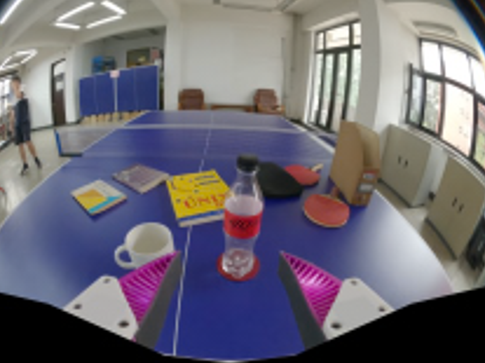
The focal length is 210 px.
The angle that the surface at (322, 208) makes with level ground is 2°.
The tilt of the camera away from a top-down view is 62°.
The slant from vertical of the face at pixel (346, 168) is 1°.
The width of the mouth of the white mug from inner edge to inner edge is 8 cm.
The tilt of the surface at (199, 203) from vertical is 89°.
